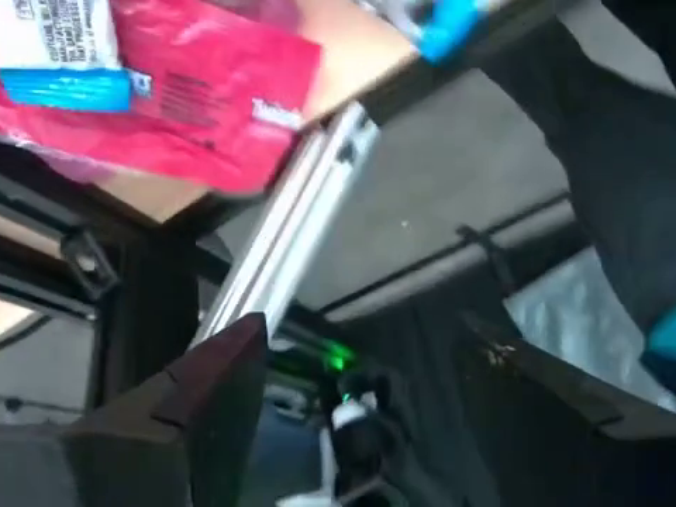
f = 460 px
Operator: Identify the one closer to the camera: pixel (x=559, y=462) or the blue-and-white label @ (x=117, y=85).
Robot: Pixel (x=559, y=462).
